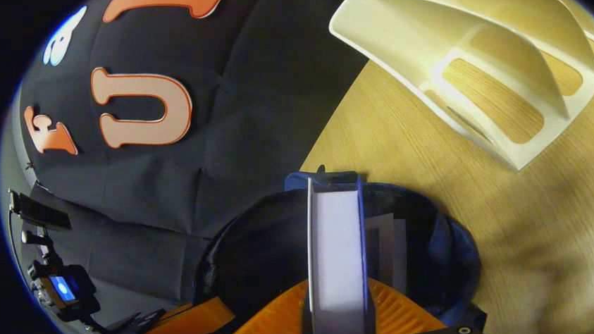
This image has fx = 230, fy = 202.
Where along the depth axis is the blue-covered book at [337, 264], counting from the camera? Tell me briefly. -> The depth at the blue-covered book at [337, 264] is 11.9cm.
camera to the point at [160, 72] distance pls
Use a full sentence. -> The distance between the lens and the point at [160, 72] is 40.9cm.
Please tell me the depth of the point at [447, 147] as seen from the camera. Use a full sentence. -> The distance from the camera to the point at [447, 147] comes out to 23.7cm.
